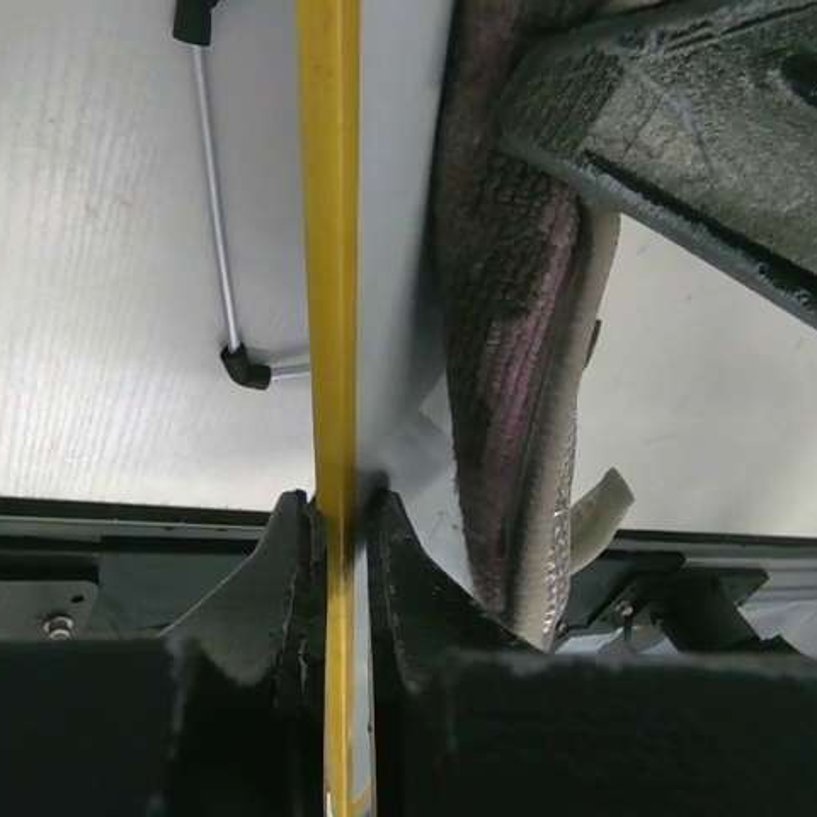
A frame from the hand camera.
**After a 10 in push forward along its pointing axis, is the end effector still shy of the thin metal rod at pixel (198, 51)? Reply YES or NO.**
NO

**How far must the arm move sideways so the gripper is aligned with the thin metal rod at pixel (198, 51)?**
left 0.048 m

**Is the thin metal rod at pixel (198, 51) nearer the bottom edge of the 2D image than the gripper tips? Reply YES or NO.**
NO

